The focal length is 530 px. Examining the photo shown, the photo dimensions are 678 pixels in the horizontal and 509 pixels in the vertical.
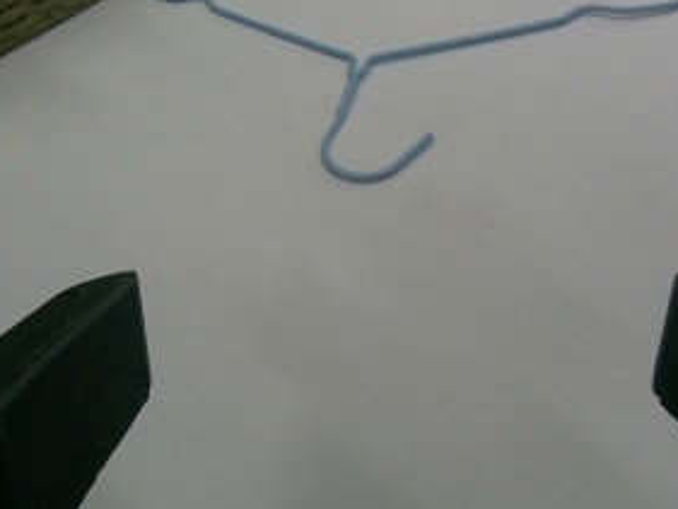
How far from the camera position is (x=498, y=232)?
24.7 centimetres

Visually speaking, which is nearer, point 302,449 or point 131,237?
point 302,449

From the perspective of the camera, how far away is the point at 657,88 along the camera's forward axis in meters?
0.291

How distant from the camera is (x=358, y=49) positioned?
33.9 cm

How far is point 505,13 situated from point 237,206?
22.1 cm

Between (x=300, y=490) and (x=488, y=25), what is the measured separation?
0.984 feet

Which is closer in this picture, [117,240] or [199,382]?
[199,382]

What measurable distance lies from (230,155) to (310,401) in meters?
0.152

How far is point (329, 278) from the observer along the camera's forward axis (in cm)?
24.4

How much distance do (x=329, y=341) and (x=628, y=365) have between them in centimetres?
12.2

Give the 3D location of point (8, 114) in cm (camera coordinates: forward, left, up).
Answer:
(33.9, 21.1, 8.9)

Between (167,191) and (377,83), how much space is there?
0.139 m

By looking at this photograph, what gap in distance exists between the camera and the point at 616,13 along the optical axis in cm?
33.4

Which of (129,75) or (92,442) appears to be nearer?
(92,442)

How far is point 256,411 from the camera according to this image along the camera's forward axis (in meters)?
0.212

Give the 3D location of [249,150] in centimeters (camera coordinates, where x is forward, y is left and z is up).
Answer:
(29.8, 5.0, 5.8)

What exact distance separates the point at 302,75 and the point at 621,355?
239mm

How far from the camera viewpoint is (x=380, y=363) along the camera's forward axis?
21.8cm

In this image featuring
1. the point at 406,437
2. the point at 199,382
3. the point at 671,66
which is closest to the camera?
the point at 406,437

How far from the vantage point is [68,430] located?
6.8 cm

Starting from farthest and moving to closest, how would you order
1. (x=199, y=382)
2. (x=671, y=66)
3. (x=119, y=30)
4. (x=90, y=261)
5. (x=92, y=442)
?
1. (x=119, y=30)
2. (x=671, y=66)
3. (x=90, y=261)
4. (x=199, y=382)
5. (x=92, y=442)

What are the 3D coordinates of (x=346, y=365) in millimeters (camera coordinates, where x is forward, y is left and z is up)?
(219, -3, -47)

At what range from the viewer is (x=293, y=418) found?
209mm
